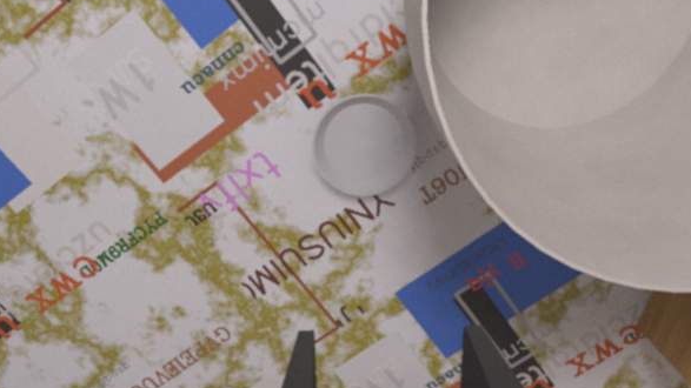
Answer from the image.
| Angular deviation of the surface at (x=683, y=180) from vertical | 7 degrees |
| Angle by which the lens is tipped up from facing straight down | 19 degrees |
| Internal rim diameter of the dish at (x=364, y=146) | 1.9 in |
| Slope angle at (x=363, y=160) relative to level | 0 degrees |
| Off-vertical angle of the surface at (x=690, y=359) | 0 degrees |
